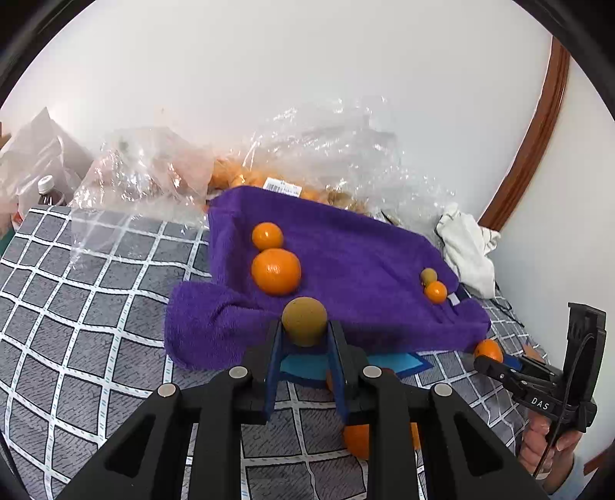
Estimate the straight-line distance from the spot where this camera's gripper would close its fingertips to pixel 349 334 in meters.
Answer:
0.053

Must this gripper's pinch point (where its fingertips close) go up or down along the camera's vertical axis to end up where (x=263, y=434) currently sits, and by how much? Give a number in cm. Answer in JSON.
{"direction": "down", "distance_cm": 6.8}

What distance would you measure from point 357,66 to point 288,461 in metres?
0.515

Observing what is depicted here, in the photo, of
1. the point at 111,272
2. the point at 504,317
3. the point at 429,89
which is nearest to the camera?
the point at 111,272

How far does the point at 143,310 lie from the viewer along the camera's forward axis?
14.7 centimetres

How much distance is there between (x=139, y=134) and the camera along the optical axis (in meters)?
0.222

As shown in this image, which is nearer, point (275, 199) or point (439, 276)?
point (275, 199)

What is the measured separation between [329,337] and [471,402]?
0.216 metres

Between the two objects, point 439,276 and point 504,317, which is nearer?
point 439,276

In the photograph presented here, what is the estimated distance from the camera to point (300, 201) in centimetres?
31.5

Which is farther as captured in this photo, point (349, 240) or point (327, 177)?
point (327, 177)

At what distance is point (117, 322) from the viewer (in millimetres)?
129

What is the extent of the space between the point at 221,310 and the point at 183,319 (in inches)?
1.01

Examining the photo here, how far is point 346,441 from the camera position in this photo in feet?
0.403

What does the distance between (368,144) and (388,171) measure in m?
0.067

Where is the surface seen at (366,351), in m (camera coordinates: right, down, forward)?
(0.052, 0.071, 0.187)

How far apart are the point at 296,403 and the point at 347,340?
6.0cm

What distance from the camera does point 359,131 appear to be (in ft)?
1.253

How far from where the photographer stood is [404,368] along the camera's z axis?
196 millimetres

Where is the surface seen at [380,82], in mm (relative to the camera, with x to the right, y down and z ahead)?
(139, -338, 320)

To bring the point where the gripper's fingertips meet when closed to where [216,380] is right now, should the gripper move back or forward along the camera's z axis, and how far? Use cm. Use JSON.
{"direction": "back", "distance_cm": 6.0}

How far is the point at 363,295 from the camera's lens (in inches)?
9.97

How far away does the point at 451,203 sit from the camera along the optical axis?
0.527 meters

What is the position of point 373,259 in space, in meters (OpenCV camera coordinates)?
(0.096, -0.010, 0.321)

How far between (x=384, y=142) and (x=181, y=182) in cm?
37.4

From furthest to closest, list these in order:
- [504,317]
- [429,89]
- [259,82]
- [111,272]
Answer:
[504,317]
[429,89]
[259,82]
[111,272]

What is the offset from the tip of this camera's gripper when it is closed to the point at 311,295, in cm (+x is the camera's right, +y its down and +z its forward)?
(0.7, -0.8, 9.5)
